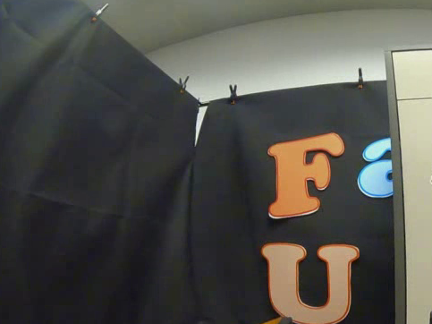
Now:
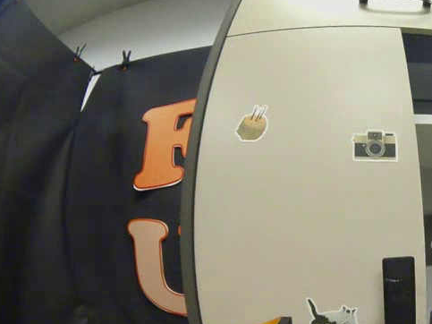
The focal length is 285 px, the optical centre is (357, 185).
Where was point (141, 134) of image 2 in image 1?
[268, 167]
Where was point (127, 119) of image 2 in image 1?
[247, 152]
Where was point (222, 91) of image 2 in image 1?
[409, 148]
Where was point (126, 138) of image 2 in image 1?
[250, 170]
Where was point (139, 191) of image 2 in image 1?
[274, 219]
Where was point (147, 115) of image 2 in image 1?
[272, 150]
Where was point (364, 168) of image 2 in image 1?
out of view
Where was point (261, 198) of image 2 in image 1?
out of view
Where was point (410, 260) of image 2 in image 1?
out of view
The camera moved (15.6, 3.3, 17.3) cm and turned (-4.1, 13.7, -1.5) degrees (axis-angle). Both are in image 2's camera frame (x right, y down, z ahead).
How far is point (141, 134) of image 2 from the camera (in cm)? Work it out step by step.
In image 1: (268, 167)
Lens distortion: too large to triangulate
Estimated depth ≈ 73.3 cm
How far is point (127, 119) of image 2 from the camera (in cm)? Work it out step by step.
In image 1: (247, 152)
Lens distortion: too large to triangulate
Estimated depth ≈ 73.0 cm
